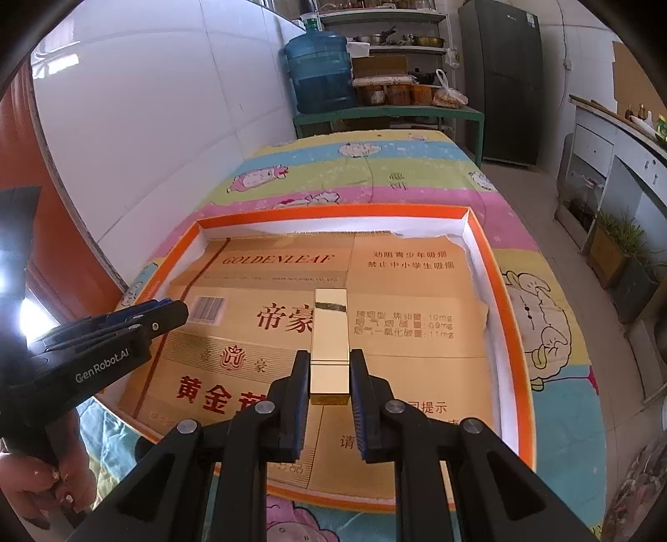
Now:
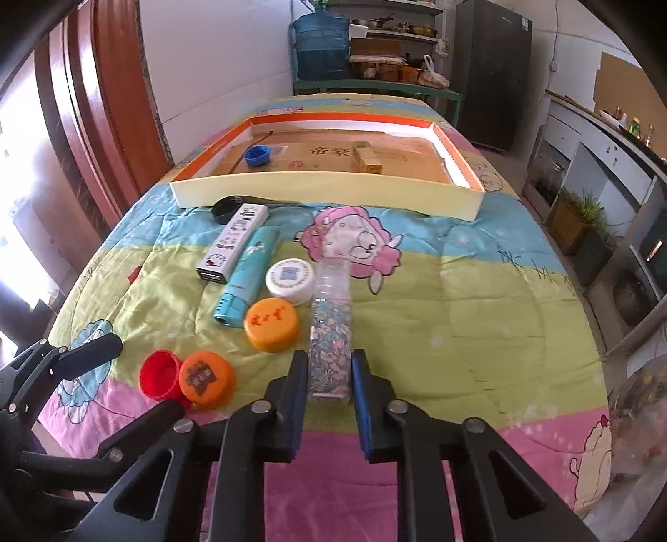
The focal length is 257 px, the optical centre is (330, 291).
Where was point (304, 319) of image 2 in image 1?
out of view
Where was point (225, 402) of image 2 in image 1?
out of view
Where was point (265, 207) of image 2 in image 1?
hidden
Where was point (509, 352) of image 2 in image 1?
out of view
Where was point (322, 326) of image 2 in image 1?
out of view
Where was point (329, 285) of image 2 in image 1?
out of view
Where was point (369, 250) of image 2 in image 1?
out of view
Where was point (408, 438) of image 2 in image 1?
on the gripper
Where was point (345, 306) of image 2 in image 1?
out of view
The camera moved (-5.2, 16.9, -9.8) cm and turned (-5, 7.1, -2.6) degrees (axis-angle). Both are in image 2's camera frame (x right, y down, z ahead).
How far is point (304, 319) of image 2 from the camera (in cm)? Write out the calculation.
In image 1: out of view, so can't triangulate
Depth by eye ~ 14.4 cm
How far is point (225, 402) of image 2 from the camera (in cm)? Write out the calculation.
In image 1: out of view, so can't triangulate
Depth by eye ~ 11.3 cm
